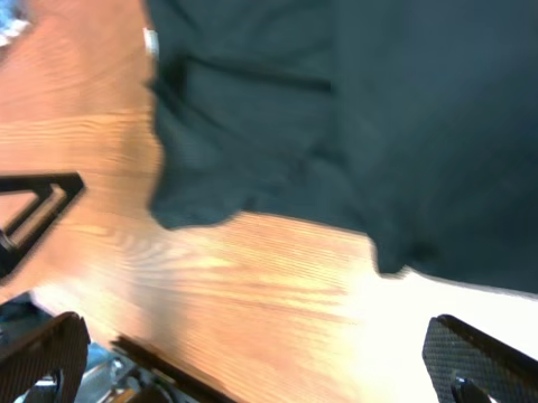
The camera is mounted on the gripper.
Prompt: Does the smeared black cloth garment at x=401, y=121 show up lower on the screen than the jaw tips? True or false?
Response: false

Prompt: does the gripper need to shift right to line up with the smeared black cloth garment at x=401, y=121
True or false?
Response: true

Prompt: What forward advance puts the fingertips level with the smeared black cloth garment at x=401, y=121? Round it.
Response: 13 cm

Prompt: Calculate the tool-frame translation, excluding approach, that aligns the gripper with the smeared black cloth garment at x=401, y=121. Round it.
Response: 8 cm right, then 3 cm up

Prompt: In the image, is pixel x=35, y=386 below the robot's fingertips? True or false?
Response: true

